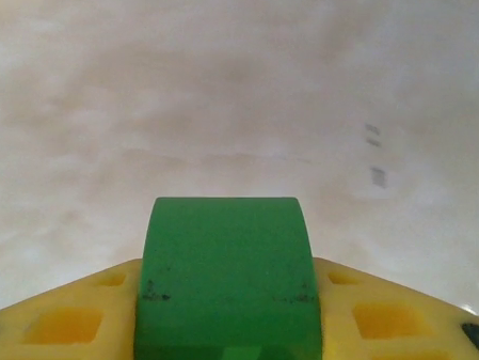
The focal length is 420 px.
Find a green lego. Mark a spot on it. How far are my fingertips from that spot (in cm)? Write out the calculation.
Where the fingertips would meet: at (221, 281), depth ≈ 9.3 cm
Green lego: at (229, 306), depth ≈ 6.8 cm
Ahead = object depth - fingertip depth = 6.8 - 9.3 = -2.5 cm
Right of the fingertips ≈ 0.1 cm
Down from the fingertips ≈ -0.6 cm
Straight-line distance = √(ahead² + right² + down²) = √((-2.5)² + 0.1² + (-0.6)²) = 2.6 cm
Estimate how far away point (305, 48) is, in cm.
14.6
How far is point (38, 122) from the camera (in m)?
0.16
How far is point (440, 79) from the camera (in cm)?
13.8
